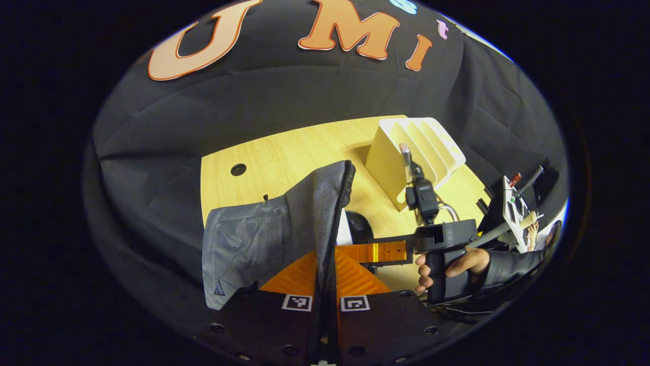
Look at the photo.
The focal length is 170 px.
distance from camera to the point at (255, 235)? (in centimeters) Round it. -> ~35 cm
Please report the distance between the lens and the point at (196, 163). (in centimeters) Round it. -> ~50 cm
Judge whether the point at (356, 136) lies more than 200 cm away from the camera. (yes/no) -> no
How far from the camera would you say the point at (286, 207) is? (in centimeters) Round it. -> ~40 cm
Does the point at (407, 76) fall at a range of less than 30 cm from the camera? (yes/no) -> no
